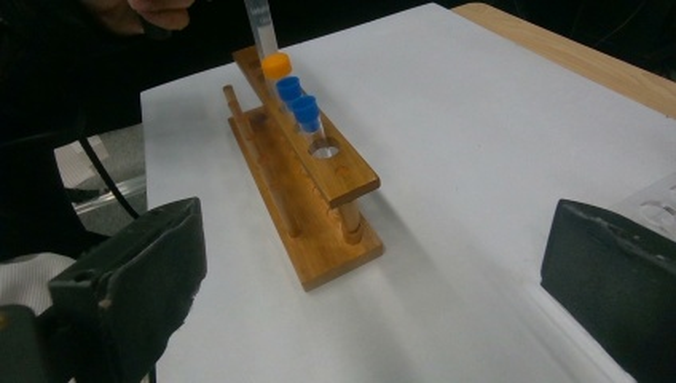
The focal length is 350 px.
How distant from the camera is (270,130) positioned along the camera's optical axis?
1.240ft

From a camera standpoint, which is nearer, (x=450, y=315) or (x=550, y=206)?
(x=450, y=315)

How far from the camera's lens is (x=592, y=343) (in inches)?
8.37

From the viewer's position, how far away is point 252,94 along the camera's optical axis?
467 mm

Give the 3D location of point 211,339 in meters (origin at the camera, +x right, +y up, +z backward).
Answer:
(-0.089, -0.104, -0.245)

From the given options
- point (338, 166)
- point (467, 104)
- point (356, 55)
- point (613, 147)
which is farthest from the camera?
point (356, 55)

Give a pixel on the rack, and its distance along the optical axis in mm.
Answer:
(319, 184), 216 mm

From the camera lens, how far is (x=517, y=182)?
1.004 ft

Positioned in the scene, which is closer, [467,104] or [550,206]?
[550,206]

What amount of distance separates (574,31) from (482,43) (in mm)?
1141

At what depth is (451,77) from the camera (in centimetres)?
43.3

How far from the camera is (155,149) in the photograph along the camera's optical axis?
1.346 ft

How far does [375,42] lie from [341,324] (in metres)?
0.431

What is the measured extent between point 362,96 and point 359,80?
0.038 meters

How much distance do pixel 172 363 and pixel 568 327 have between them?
0.264m

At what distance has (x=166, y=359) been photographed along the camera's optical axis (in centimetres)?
23.8

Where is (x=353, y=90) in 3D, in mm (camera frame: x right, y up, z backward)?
(21, 130, -441)

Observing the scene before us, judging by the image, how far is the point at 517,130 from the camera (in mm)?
353
